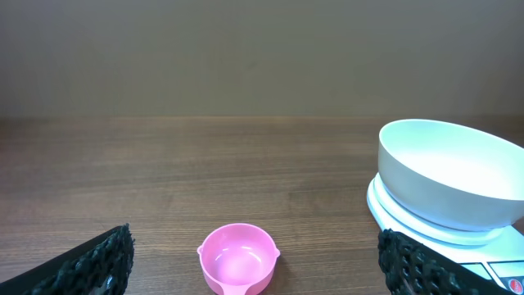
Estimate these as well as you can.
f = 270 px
(1) If the photo were flipped vertically, which side would the white bowl at (x=452, y=167) be on, left or right?
1) right
2) left
Solution: 1
(2) If the small white scale at (x=486, y=251) were shoved to the left across the picture, would it head toward the edge or the middle?
1) the edge
2) the middle
Solution: 2
(3) The white bowl at (x=452, y=167) would end up on which side, left or right, if the picture were turned through 360°?
1) left
2) right
Solution: 2
(4) If the photo were flipped vertically, which side would the small white scale at (x=486, y=251) be on, left or right?
1) left
2) right
Solution: 2
